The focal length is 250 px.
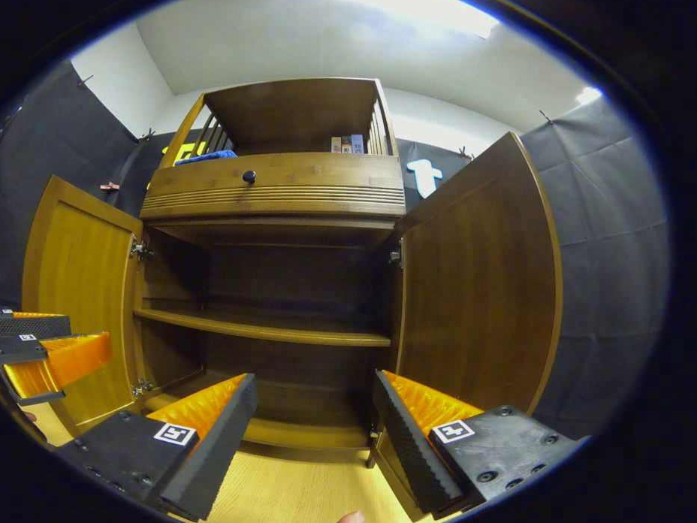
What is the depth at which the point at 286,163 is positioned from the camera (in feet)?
1.383

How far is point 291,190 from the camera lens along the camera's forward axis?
1.340 ft

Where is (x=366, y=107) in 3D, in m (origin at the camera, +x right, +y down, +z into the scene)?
(0.085, -0.581, 0.653)

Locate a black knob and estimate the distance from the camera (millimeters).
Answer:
(248,176), 391 millimeters

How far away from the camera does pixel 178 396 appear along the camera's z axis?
1.421 feet

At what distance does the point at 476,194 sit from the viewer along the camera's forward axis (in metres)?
0.201

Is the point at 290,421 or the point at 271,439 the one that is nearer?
the point at 271,439

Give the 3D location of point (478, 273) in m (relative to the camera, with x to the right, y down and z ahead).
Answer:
(0.122, 0.012, 0.201)

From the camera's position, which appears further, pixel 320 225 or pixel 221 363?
pixel 221 363

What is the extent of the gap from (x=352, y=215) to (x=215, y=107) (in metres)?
0.711

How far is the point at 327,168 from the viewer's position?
42.3 cm

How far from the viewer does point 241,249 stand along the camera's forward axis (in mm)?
766

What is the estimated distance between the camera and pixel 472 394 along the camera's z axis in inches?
6.65

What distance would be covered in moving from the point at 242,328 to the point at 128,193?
1042 millimetres

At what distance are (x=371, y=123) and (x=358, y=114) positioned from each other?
6.1 cm

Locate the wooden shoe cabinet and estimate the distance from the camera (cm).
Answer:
[281,194], 40.6 cm

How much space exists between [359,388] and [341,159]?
0.780 m

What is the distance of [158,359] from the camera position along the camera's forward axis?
43.3 centimetres

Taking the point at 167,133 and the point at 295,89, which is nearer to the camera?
the point at 295,89
